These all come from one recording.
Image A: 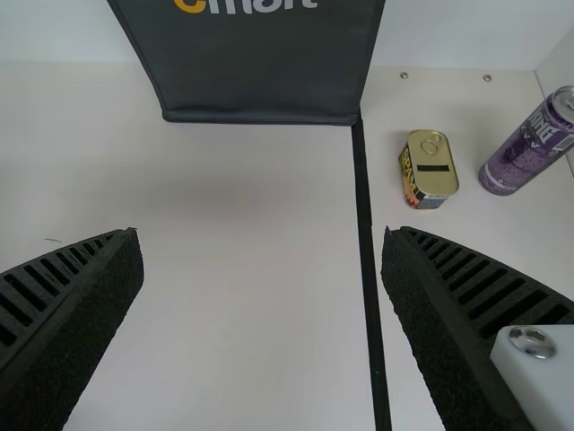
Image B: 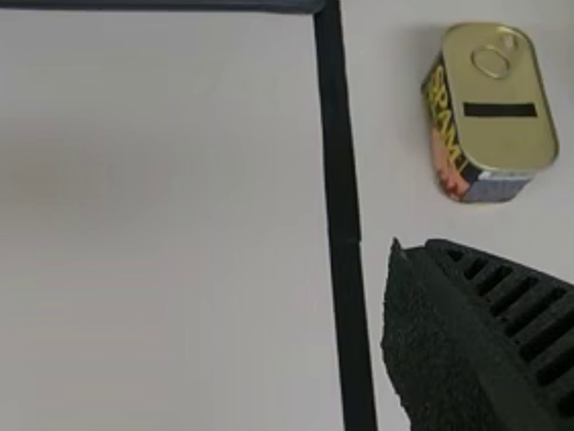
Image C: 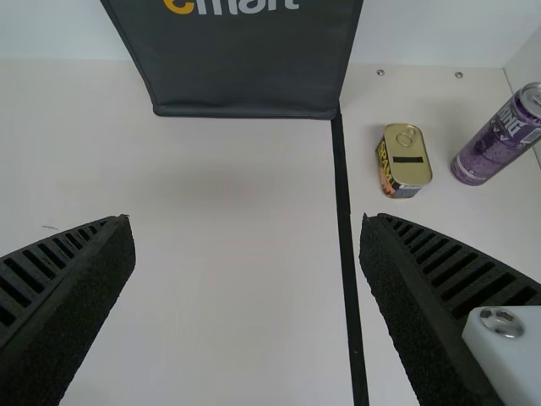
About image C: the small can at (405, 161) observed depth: 46.0cm
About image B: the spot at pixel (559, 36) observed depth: 56.9cm
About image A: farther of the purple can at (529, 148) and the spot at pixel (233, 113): the spot at pixel (233, 113)
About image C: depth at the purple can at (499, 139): 41.0cm
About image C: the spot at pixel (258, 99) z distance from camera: 51.0cm
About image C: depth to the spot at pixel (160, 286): 42.4cm
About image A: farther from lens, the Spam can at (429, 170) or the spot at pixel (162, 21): the Spam can at (429, 170)
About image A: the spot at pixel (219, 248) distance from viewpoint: 45.3cm
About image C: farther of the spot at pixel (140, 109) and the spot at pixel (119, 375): the spot at pixel (140, 109)
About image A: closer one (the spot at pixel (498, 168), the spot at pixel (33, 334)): the spot at pixel (33, 334)
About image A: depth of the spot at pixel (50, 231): 46.1cm
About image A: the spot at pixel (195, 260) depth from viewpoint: 44.6cm
